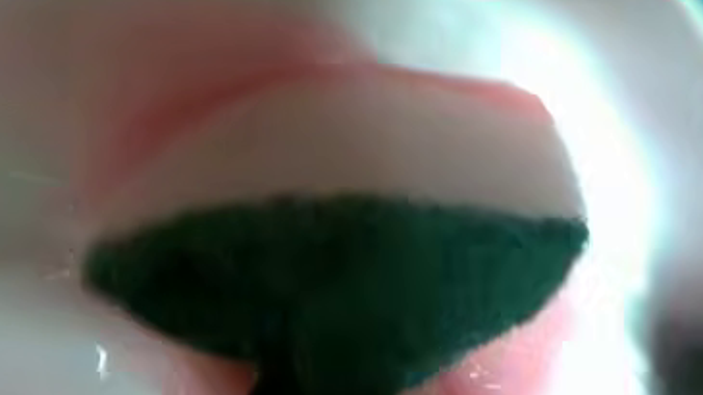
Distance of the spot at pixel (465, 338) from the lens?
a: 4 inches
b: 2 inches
a
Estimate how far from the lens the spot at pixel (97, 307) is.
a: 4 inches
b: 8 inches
a
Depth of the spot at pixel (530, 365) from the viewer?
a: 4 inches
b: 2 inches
a
